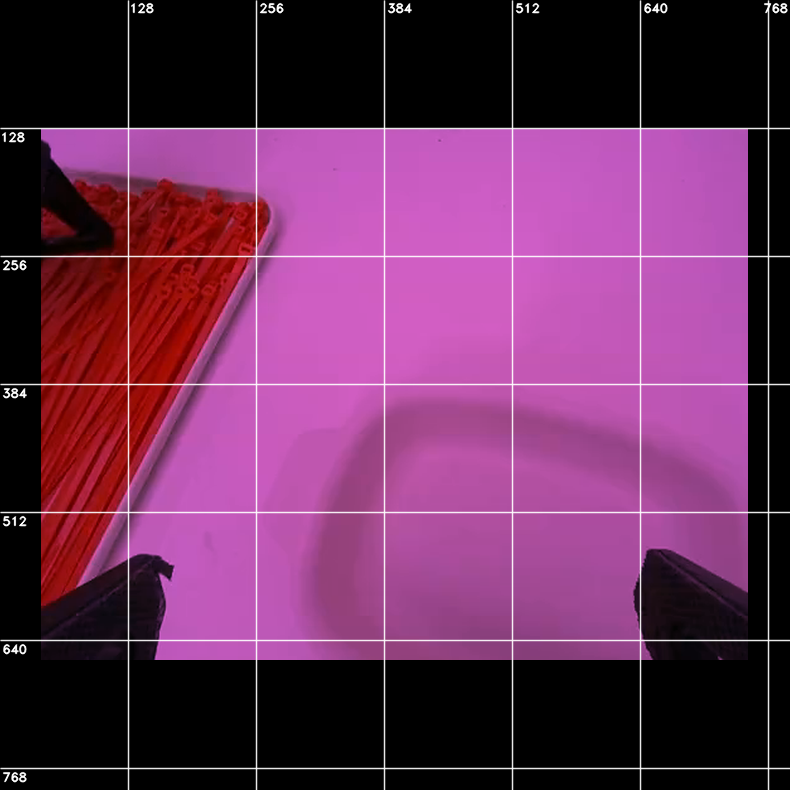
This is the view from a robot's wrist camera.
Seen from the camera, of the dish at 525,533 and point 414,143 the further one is point 414,143.
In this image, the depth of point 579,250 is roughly 32.0 centimetres.
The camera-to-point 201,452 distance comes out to 30.4 centimetres.
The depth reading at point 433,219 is 35.3 centimetres.
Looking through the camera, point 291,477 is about 28.6 centimetres away.
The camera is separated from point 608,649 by 22.1 centimetres.
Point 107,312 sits 34.0 centimetres from the camera.
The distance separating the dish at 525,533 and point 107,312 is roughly 30.6 centimetres.
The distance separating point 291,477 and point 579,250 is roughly 23.2 centimetres.
